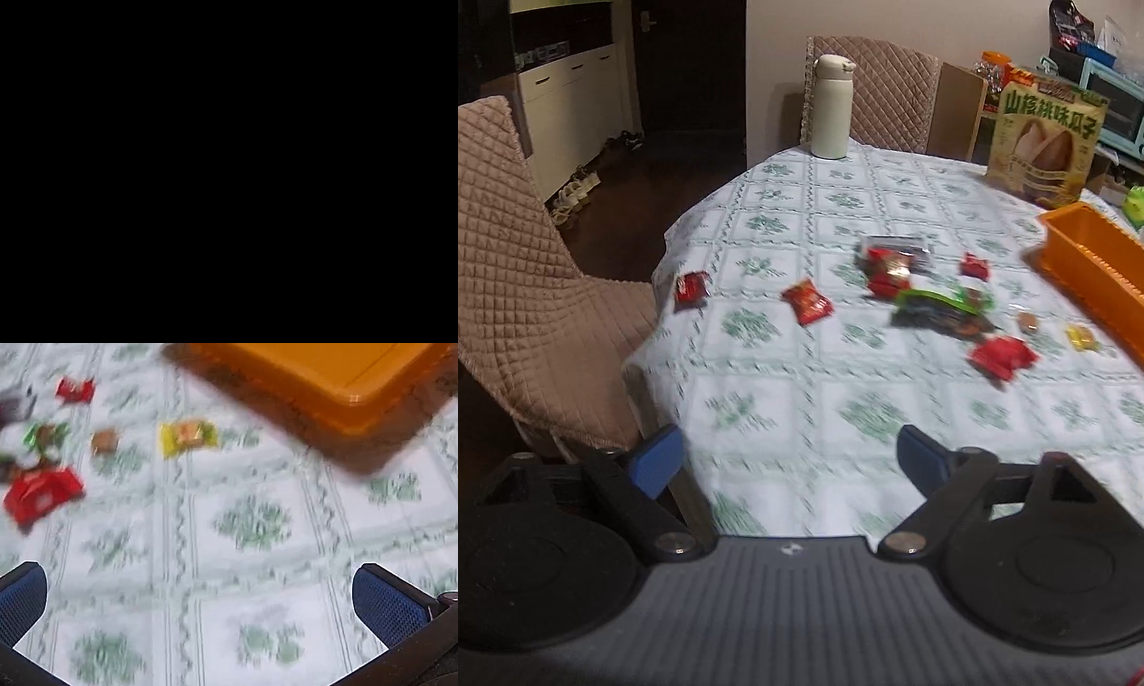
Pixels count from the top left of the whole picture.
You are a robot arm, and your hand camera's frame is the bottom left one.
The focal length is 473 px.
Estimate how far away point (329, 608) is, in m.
0.260
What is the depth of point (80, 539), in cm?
34.8
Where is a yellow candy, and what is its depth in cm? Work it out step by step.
Position in the image: (188, 436)
Opposite edges: (158, 442), (216, 428)
Apparent size = √((216 - 158)² + (442 - 428)²) = 60 px
True size ≈ 5.1 cm
Depth = focal length · true size / apparent size = 473 · 5.1 / 60 = 40.2 cm
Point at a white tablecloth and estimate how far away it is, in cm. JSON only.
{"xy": [326, 523], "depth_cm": 30.2}
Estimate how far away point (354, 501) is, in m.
0.308
